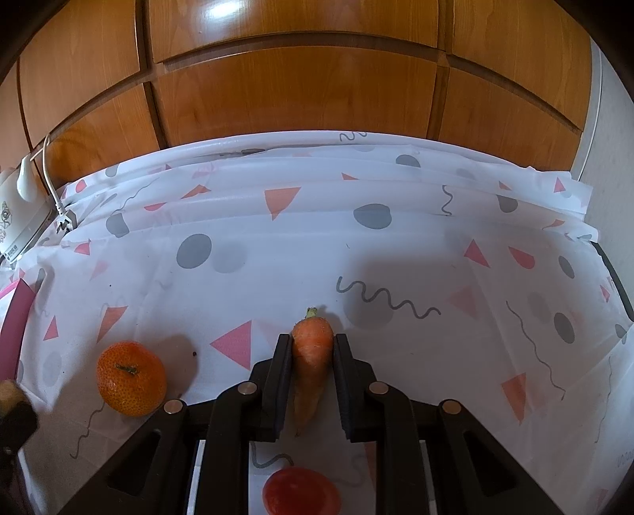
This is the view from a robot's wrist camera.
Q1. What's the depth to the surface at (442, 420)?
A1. 0.058 metres

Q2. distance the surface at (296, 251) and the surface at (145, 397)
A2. 0.128 metres

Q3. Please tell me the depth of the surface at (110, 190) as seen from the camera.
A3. 0.257 metres

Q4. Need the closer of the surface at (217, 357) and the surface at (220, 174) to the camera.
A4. The surface at (217, 357)

